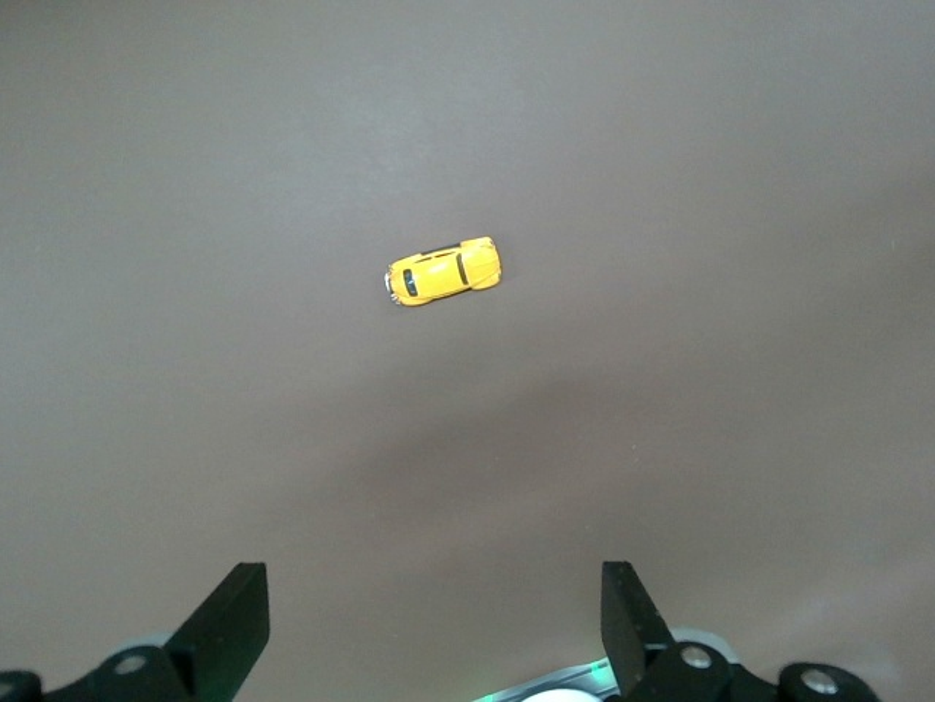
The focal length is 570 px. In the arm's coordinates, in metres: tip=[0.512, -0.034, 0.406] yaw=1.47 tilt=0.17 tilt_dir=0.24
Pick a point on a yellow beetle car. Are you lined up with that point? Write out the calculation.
Yellow beetle car: at (453, 269)
Going straight down, the gripper lands at: (437, 318)
Offset right in the image: about 0.017 m
Offset up in the image: about 0.051 m
Image right, in the arm's axes = (cos(yaw), sin(yaw)) = (cos(1.47), sin(1.47)) = (0.101, 0.995)
Image up, in the arm's axes = (-sin(yaw), cos(yaw)) = (-0.995, 0.101)
Move = offset right * image right + offset up * image up = 0.017 * (0.101, 0.995) + 0.051 * (-0.995, 0.101) = (-0.049, 0.022) m
New position = tip + move = (0.512, -0.034) + (-0.049, 0.022) = (0.463, -0.012) m
Length of the move = sqrt((-0.049)^2 + 0.022^2) = 0.054 m
Lined up (within 0.02 m)? 0.054 >= 0.02, so no
